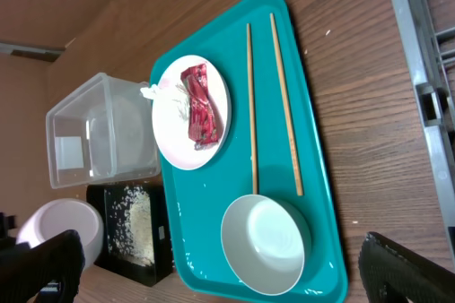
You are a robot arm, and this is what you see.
Operator: How far away along the pointing direction is the teal tray seen at column 203, row 189 from the gripper fingertips? I need it in mm. Leave out the unit.
Robot: 330
Operator: How far away along the pointing direction is the small white plate seen at column 188, row 159 from the gripper fingertips? I need it in mm. Leave out the unit.
Robot: 359
Operator: can u tell if the teal tray seen at column 203, row 189 is left or right of gripper
Robot: left
Operator: State whether the small white plate seen at column 188, row 159 appears left or right of the gripper.
Robot: left
